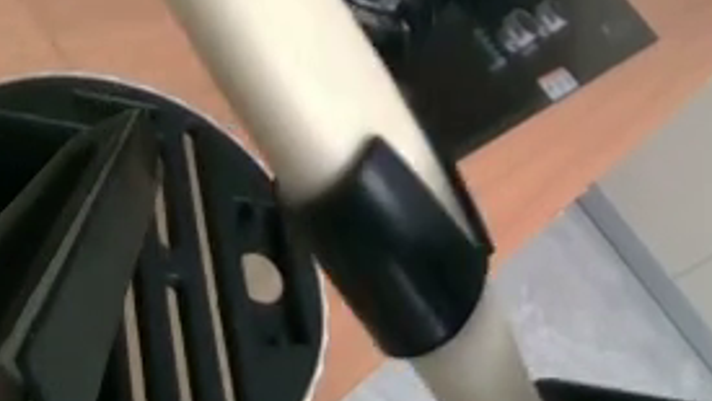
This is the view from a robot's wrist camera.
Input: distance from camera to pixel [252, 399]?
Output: 0.259 meters
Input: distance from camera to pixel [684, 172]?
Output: 1.963 meters
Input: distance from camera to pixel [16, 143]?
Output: 0.262 meters
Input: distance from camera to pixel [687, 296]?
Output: 2.093 meters
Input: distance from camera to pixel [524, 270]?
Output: 1.957 meters
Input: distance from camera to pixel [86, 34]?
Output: 0.574 meters
